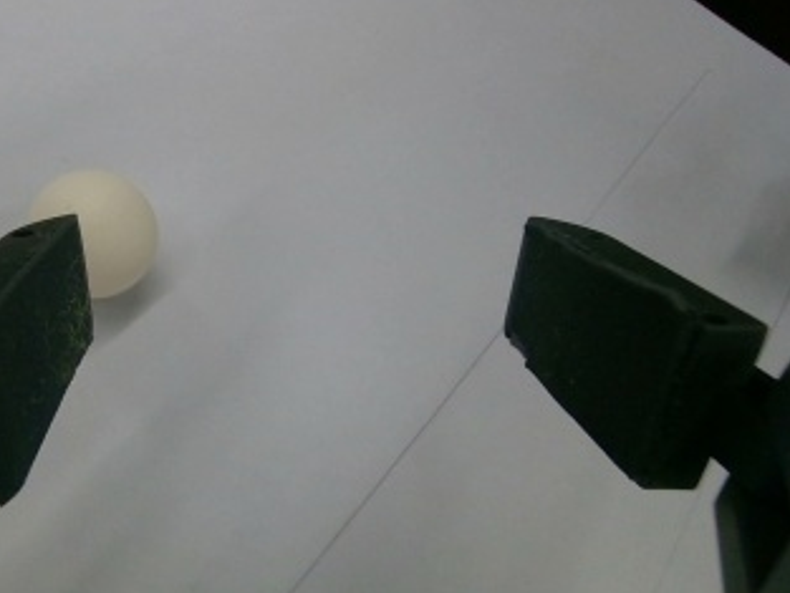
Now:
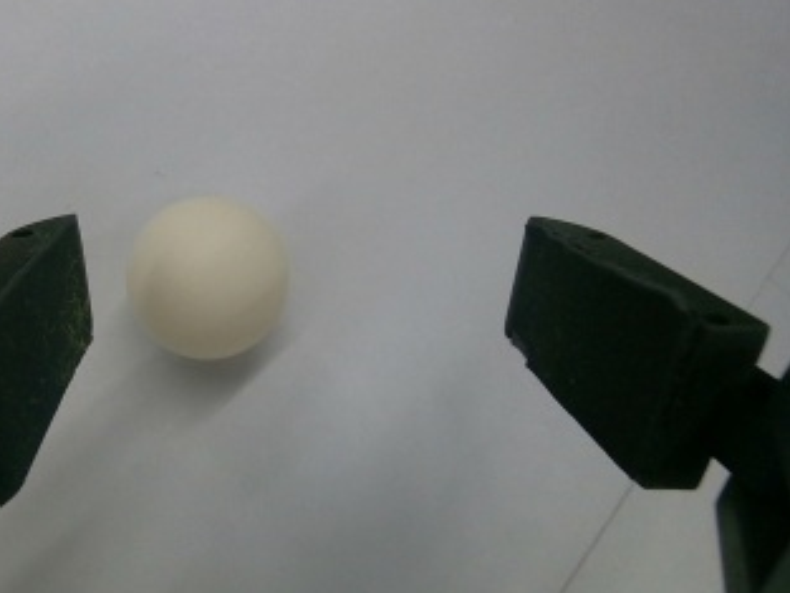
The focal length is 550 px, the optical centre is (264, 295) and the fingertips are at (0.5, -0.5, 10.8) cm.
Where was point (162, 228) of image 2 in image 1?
[50, 194]
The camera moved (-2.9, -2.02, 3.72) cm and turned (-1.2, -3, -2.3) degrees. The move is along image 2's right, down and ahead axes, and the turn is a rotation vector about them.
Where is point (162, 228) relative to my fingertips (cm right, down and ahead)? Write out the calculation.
Same point in image 1: (50, 194)
Lens distortion: small
With the camera's turn undone = (50, 194) rotated by (1.2, 3, 2.3) degrees = (86, 176)
Parallax in x = 86 − 162 = -76 px
Pixels from centre = 86 − 264 = -178 px
Depth = (focal length × move right − pixels from centre × move ahead) ÷ parallax = (550 × (-2.9) − (-178) × 3.72) ÷ (-76) = (-1595 − (-662.16)) ÷ (-76) = -932.84 ÷ (-76) = 12.3 cm
Right of the camera = (x − centre x) × depth ÷ focal length = (162 − 264) × 12.3 ÷ 550 = -2.3 cm
Down from the camera = (y − centre y) × depth ÷ focal length = (228 − 295) × 12.3 ÷ 550 = -1.5 cm
Offset = (right, down, depth) − fingertips = (-2.3, -1.5, 12.3) − (0.5, -0.5, 10.8) = (-2.8, -1.0, 1.5) cm
Would the fingertips close on that exact spot? no
